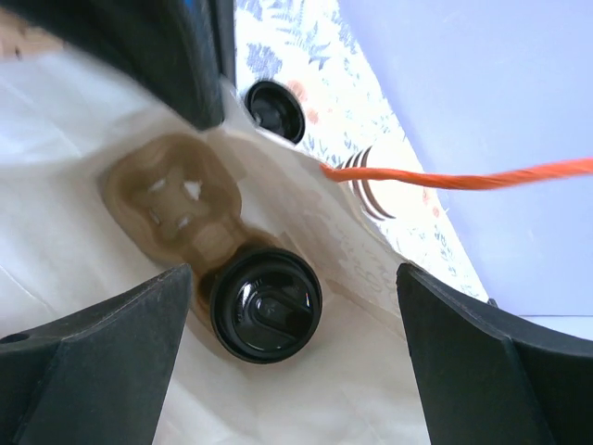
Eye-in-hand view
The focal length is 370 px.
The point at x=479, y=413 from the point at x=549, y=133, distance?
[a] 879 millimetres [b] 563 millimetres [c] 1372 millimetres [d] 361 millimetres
b
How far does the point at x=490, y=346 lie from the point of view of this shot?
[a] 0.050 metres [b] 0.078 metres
b
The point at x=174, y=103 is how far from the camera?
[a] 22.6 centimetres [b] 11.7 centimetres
b
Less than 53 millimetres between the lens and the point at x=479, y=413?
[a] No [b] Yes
a
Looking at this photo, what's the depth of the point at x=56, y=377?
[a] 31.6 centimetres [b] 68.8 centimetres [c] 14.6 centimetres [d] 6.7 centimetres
d
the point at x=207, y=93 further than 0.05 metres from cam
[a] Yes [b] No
a
